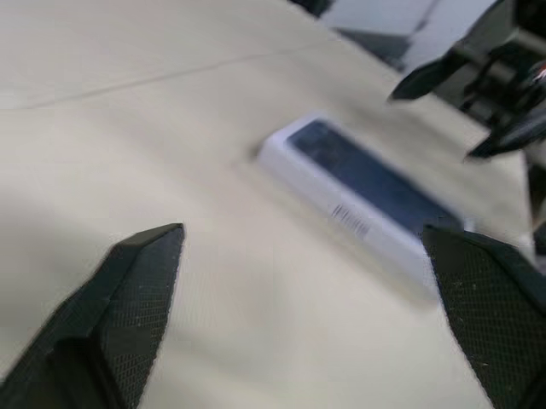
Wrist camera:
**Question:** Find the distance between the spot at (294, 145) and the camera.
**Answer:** The z-distance from the camera to the spot at (294, 145) is 10.0 inches.

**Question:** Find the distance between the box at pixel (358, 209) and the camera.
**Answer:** The z-distance from the camera to the box at pixel (358, 209) is 9.2 inches.

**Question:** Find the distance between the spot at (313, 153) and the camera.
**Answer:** The z-distance from the camera to the spot at (313, 153) is 10.1 inches.

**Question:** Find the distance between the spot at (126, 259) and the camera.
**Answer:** The z-distance from the camera to the spot at (126, 259) is 2.7 inches.

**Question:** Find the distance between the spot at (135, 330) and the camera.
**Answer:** The z-distance from the camera to the spot at (135, 330) is 2.7 inches.

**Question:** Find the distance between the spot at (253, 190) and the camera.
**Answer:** The z-distance from the camera to the spot at (253, 190) is 9.4 inches.

